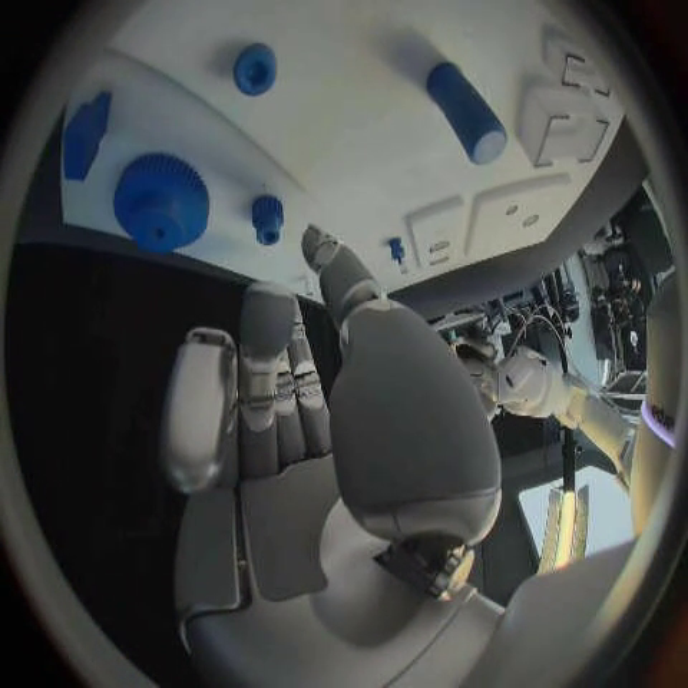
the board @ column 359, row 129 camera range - 7 centimeters.
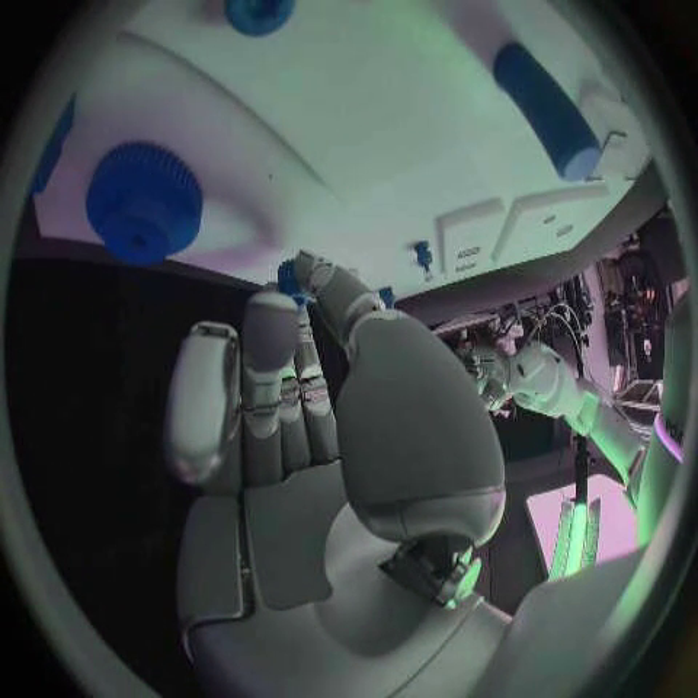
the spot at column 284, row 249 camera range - 13 centimeters.
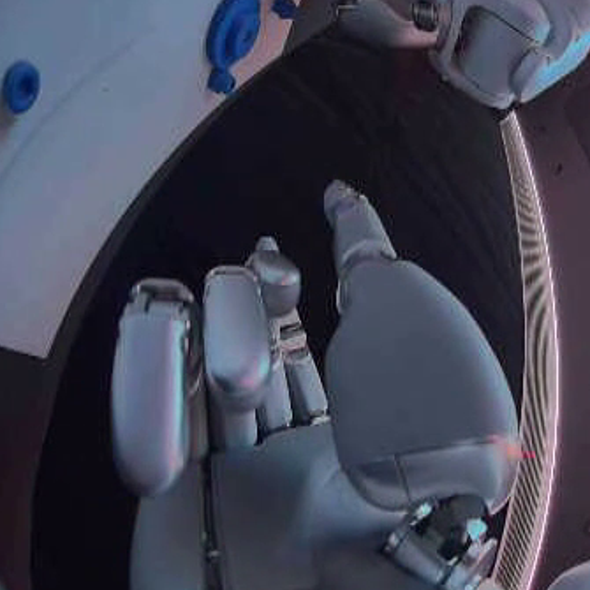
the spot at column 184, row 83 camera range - 15 centimeters.
